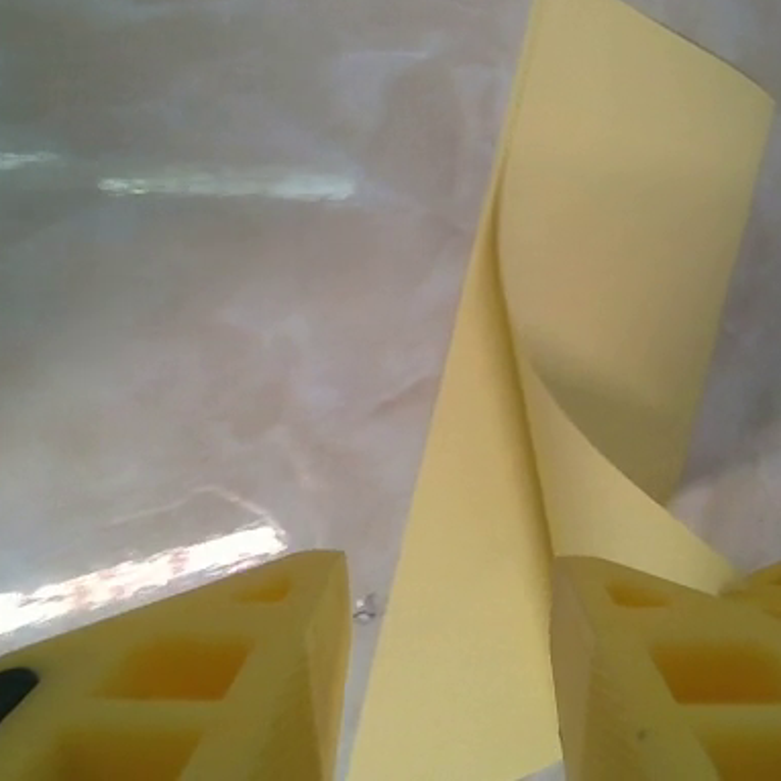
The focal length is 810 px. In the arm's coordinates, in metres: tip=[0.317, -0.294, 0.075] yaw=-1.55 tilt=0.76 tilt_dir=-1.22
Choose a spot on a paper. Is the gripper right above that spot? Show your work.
Paper: at (622, 211)
Spot straight below the gripper: (218, 437)
Offset right in the image ≈ 0.105 m
Offset up in the image ≈ 0.031 m
Image right, in the arm's axes = (cos(yaw), sin(yaw)) = (cos(-1.55), sin(-1.55)) = (0.021, -1.000)
Image up, in the arm's axes = (-sin(yaw), cos(yaw)) = (1.000, 0.021)
Move = offset right · image right + offset up · image up = 0.105 · (0.021, -1.000) + 0.031 · (1.000, 0.021) = (0.033, -0.104) m
Goal = tip + move = (0.317, -0.294) + (0.033, -0.104) = (0.350, -0.398) m
Distance to move = √(0.033² + (-0.104)²) = 0.109 m
Lined up (within 0.02 m)? 0.109 ≥ 0.02, so no
